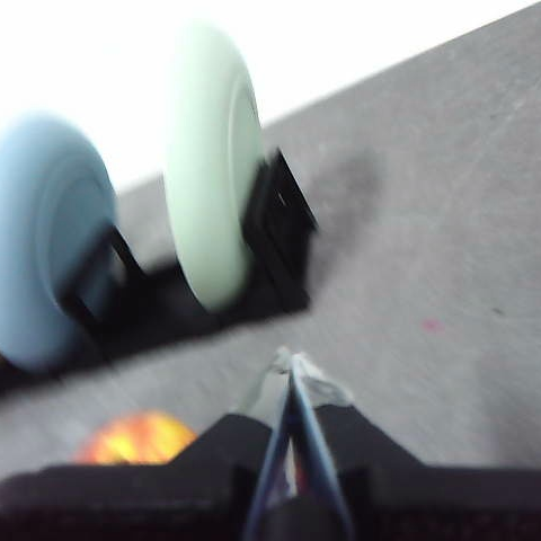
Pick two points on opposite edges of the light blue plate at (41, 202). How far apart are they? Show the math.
True size ≈ 17.8 cm
Edge pixels: (0, 350), (67, 124)
Size in pixels = √((67 - 0)² + (350 - 124)²) = 236 px
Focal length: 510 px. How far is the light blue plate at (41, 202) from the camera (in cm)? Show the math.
Distance = focal length × true size / size in pixels = 510 × 17.8 / 236 = 38.5 cm
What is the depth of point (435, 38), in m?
0.681
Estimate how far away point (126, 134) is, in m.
0.795
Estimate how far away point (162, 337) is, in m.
0.399
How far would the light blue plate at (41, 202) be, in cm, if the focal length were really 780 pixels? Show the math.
Distance = focal length × true size / size in pixels = 780 × 17.8 / 236 = 58.8 cm
